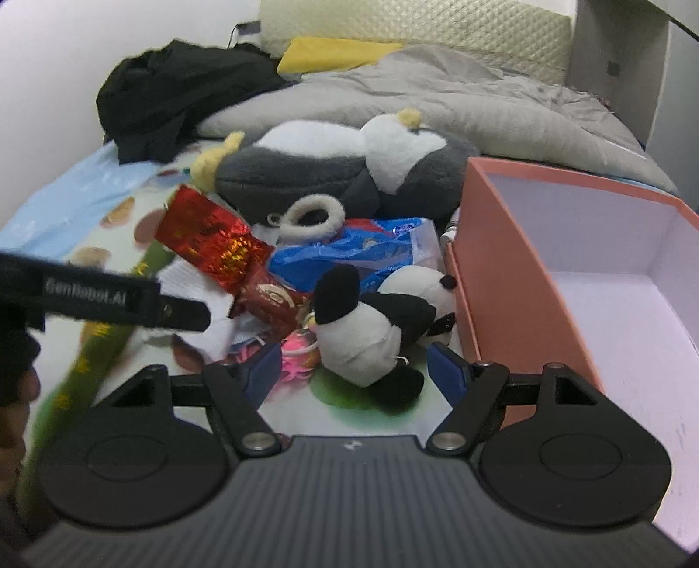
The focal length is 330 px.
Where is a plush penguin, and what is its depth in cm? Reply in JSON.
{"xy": [362, 334], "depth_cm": 19.2}
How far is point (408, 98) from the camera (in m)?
0.579
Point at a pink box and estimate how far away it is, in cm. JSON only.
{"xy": [576, 269], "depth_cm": 30.9}
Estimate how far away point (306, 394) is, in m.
0.214
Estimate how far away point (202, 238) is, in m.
0.253
